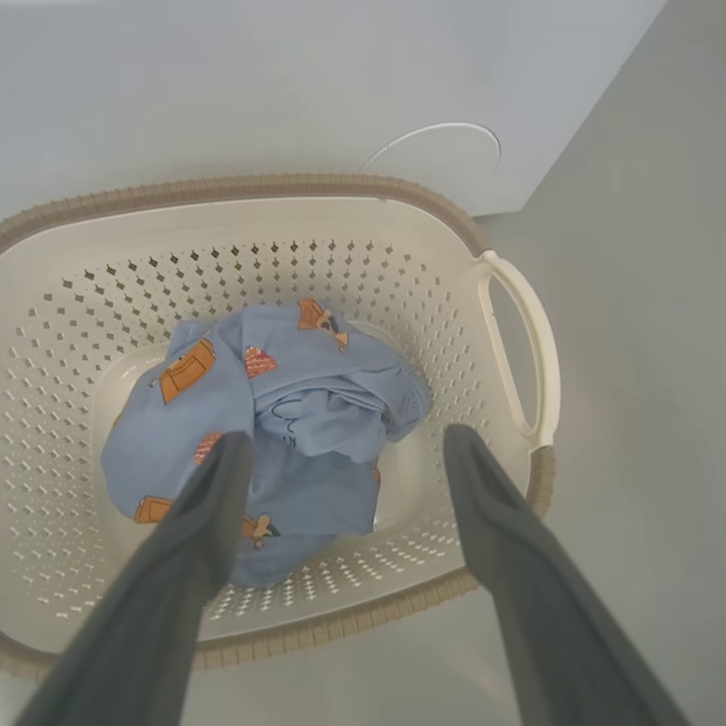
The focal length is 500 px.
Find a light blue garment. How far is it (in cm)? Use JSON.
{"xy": [329, 399], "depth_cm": 25.7}
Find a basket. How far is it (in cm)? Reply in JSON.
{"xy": [69, 290], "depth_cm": 27.4}
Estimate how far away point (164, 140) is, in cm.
25.2
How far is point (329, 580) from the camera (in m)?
0.26
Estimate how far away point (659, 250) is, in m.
0.45
